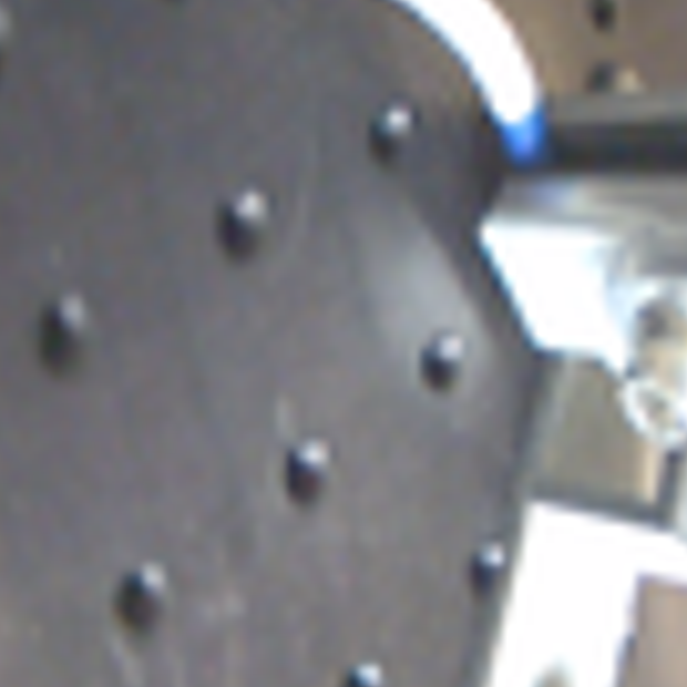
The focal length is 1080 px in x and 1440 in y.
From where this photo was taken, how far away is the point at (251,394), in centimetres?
12.9 centimetres

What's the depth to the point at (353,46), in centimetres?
13.6 centimetres

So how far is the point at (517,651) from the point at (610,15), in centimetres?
7.8 centimetres

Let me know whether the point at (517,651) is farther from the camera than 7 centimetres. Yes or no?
Yes

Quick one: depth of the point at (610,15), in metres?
0.170 metres

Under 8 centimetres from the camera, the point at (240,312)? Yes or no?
No

